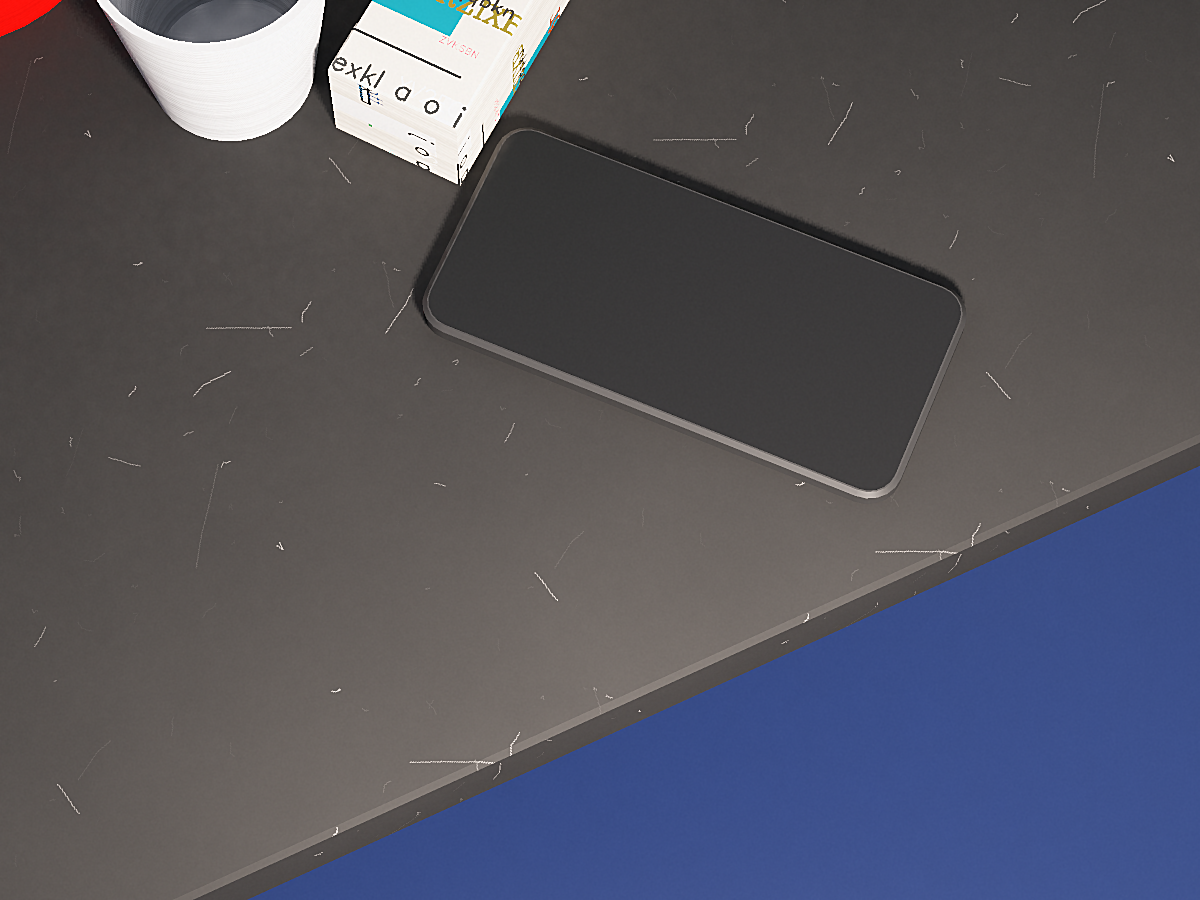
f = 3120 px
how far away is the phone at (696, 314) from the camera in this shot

97.9 centimeters.

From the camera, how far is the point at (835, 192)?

100.5 centimeters.

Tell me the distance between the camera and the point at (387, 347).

98.3 centimeters.

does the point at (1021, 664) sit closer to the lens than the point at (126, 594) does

No.

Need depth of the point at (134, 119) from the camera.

101.2 centimeters.

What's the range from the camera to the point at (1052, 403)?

97.8 centimeters.

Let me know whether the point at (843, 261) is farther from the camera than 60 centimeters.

Yes.

